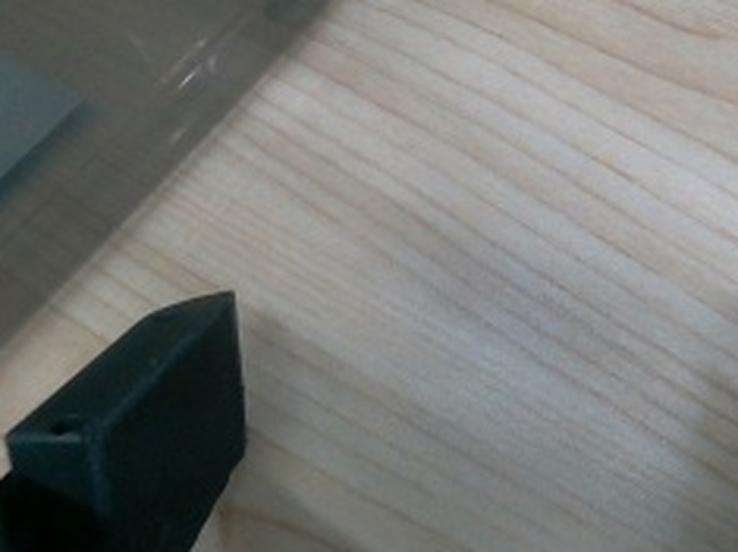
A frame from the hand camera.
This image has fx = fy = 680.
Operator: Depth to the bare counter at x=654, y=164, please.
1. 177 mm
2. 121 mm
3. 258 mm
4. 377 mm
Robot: 2.
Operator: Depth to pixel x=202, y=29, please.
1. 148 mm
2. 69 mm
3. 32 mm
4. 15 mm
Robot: 1.
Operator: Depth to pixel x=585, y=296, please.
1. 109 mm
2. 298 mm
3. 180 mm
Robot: 1.
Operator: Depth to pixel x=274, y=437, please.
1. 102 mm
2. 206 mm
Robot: 1.
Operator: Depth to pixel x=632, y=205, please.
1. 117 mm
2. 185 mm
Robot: 1.
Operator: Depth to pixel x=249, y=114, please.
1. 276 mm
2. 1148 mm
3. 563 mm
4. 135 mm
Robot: 4.
